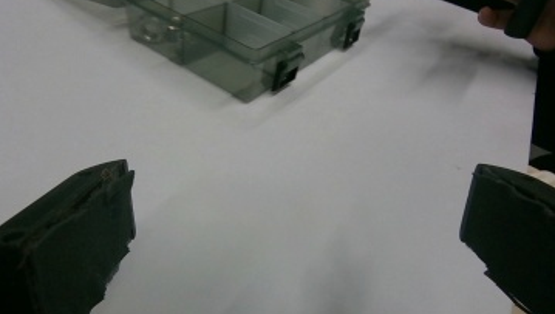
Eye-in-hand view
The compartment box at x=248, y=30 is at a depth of 10.3 inches.
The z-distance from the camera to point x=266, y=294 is 5.6 inches.
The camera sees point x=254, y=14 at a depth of 9.9 inches.
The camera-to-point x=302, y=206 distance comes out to 7.1 inches.
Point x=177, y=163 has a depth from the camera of 7.3 inches.
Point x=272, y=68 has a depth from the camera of 9.3 inches.
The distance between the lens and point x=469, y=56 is 15.0 inches.
